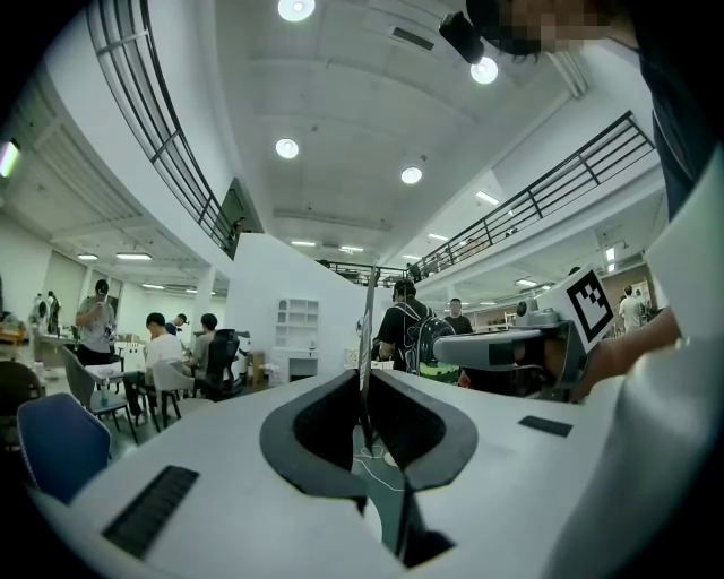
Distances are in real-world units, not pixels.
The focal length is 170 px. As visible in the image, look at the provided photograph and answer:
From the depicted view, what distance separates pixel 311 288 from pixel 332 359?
79.86 inches

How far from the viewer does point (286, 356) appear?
3.654 metres

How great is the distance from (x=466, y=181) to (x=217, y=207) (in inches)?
283.39

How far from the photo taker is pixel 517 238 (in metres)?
2.993

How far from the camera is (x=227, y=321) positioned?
381.8 cm

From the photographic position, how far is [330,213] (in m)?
7.844

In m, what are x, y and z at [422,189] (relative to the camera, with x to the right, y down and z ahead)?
(2.395, -3.937, 6.128)

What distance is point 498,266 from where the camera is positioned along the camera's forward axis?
3.590 m

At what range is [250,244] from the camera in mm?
4532

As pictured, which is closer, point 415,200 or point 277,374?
point 277,374

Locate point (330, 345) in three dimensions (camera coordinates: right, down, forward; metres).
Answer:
(-0.868, 1.590, 4.480)

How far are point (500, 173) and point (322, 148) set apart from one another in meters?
5.458

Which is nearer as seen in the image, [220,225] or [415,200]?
[220,225]

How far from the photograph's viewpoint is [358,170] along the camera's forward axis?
547.0cm

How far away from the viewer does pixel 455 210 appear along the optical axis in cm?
689.3

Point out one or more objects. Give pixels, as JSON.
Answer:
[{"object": "packet", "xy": [368, 329]}]

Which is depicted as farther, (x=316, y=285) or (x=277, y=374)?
(x=316, y=285)

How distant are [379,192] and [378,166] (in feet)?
4.304
